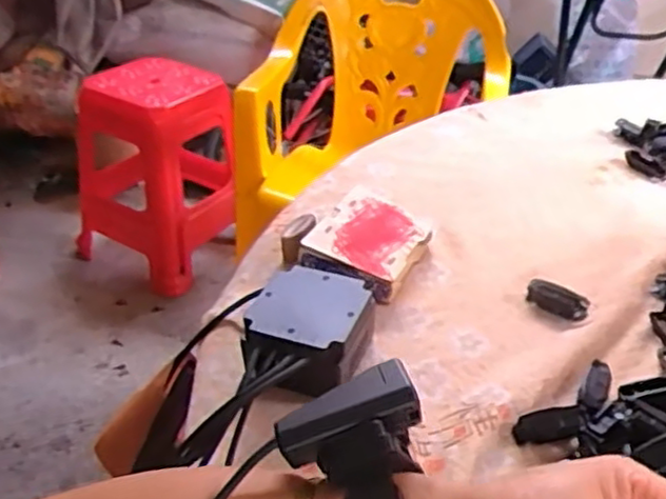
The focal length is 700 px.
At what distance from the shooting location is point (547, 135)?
0.845 m

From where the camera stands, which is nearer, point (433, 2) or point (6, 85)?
point (433, 2)

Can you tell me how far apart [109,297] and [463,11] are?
114.7cm

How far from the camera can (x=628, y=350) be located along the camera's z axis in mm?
531

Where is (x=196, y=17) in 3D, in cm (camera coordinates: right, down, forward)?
(-45.7, -77.8, 234.1)

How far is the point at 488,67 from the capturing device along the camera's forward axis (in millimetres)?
1626

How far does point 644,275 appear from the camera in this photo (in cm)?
59.7

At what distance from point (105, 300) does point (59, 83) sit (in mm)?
886

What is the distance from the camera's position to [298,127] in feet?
7.386

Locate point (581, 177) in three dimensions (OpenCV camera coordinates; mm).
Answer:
(270, -78, 760)

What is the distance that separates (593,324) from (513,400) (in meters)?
0.120

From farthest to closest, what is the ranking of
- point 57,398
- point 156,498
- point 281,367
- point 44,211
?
point 44,211
point 57,398
point 281,367
point 156,498

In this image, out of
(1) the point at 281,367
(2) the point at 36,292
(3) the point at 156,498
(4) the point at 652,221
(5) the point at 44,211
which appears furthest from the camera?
(5) the point at 44,211

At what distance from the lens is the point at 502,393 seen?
0.479 metres

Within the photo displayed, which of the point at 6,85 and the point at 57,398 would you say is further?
the point at 6,85

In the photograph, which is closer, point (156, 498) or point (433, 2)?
point (156, 498)

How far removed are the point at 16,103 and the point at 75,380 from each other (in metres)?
1.199

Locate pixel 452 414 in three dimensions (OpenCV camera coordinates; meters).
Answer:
(0.081, 0.112, 0.474)

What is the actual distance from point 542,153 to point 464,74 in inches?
55.84

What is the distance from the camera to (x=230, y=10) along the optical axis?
228.6cm

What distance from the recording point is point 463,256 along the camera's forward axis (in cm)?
63.0

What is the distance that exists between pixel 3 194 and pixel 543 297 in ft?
6.777

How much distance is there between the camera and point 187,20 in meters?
2.334
